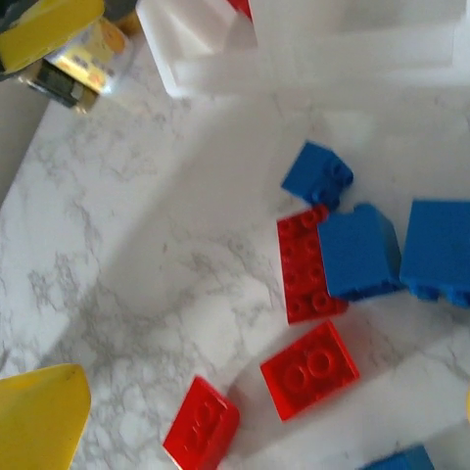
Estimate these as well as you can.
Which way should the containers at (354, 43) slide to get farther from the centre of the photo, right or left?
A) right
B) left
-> A)
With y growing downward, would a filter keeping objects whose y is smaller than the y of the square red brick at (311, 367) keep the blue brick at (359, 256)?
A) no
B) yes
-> B)
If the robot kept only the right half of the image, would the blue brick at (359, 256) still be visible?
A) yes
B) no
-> A)
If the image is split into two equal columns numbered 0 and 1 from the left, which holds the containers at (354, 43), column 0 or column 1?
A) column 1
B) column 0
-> A)
